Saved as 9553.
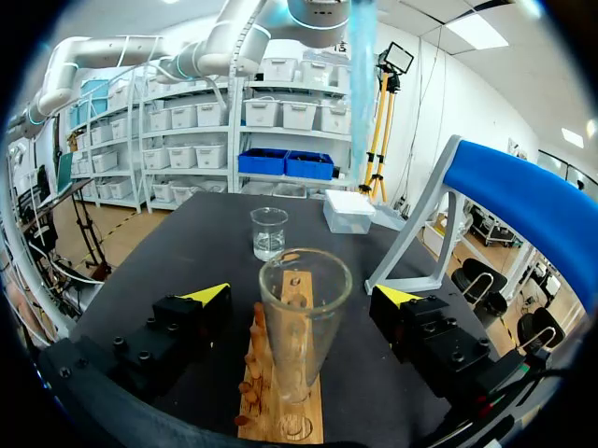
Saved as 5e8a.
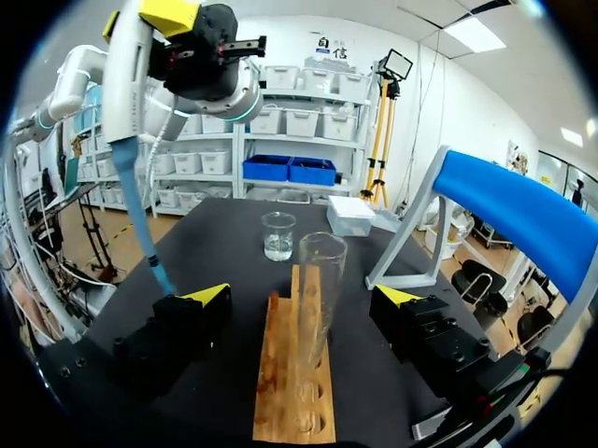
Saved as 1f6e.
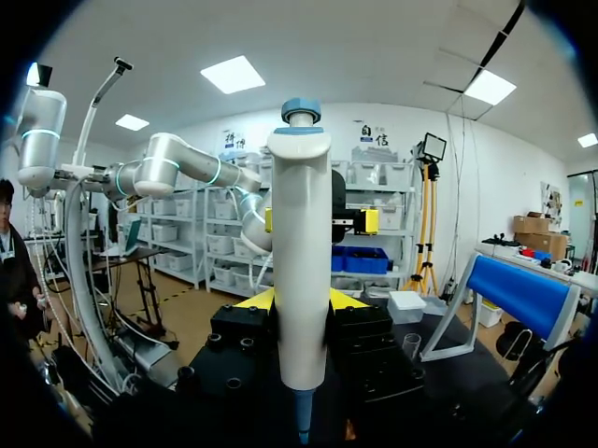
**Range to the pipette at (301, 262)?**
Roughly 76 millimeters.

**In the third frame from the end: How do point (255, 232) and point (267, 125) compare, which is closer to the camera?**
Point (255, 232).

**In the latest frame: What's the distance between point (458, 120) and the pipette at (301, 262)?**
Roughly 3307 millimeters.

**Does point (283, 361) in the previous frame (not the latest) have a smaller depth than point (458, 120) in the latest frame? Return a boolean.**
True

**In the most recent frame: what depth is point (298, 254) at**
Roughly 76 millimeters.

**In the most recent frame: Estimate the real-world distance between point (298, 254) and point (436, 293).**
Roughly 2442 millimeters.

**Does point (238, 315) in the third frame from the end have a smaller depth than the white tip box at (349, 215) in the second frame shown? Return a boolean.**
True

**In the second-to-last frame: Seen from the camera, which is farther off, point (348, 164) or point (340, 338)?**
Point (348, 164).

